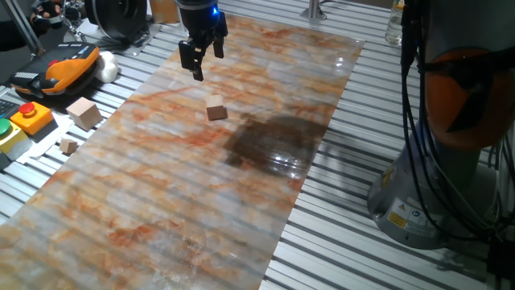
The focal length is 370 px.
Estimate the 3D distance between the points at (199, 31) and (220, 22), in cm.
8.9
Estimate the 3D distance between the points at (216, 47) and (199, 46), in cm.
9.0
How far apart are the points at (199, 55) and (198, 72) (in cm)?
3.9
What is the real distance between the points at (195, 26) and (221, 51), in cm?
13.2
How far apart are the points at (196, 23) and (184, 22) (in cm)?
2.9
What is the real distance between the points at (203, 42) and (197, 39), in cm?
1.9
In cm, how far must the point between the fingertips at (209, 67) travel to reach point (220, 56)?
4.3
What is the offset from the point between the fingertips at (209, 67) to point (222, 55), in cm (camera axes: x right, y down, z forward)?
2.7, -3.1, 1.6
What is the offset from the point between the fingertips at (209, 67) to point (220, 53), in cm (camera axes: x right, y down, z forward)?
2.4, -3.4, 1.5
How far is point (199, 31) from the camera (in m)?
0.733
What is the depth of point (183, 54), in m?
0.734
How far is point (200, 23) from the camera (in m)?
0.711
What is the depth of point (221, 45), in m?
0.829
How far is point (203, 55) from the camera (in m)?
0.761
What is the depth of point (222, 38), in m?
0.819
